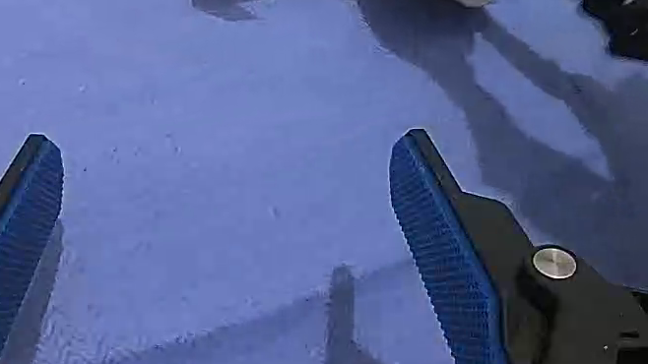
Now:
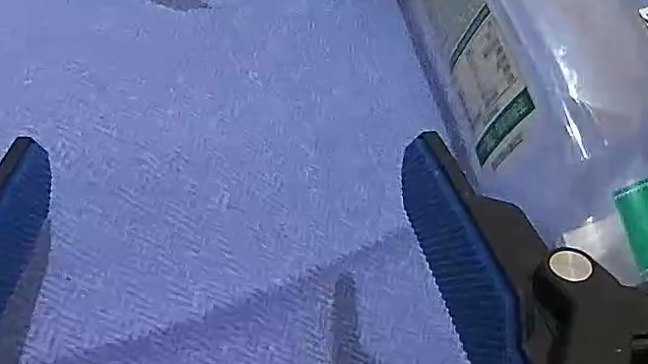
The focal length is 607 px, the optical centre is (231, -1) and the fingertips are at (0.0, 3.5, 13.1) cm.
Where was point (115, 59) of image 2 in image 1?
[162, 69]
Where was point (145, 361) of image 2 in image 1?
out of view
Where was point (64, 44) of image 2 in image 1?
[113, 53]
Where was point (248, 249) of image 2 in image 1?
[291, 256]
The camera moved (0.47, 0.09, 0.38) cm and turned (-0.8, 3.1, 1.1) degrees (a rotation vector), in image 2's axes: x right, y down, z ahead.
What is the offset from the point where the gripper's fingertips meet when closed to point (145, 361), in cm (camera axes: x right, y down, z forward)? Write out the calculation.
Same point in image 1: out of view, so can't triangulate
Estimated depth: about 11.7 cm
Right of the camera: about -1.9 cm
Down from the camera: about 8.1 cm
Offset = (right, down, depth) - fingertips = (-1.9, 8.1, 11.7) - (0.0, 3.5, 13.1) = (-1.9, 4.6, -1.4) cm
Between the fingers? no
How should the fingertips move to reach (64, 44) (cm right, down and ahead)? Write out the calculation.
Same point in image 1: (113, 53)
Lens distortion: too large to triangulate
Estimated depth: about 17.0 cm
Right of the camera = (x - centre x) * depth / focal length = (64 - 231) * 17.0 / 607 = -4.7 cm
Down from the camera = (y - centre y) * depth / focal length = (44 - (-1)) * 17.0 / 607 = 1.3 cm
Offset = (right, down, depth) - fingertips = (-4.7, 1.3, 17.0) - (0.0, 3.5, 13.1) = (-4.7, -2.2, 3.9) cm
Between the fingers? no
